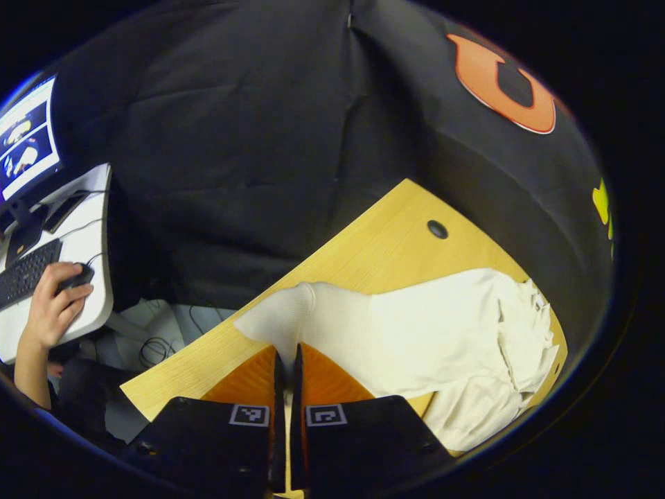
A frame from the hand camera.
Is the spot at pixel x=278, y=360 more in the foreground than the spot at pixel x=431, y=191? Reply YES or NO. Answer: YES
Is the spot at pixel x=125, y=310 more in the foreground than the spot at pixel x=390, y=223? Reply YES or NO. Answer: NO
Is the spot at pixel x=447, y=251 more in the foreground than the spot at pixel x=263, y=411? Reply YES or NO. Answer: NO
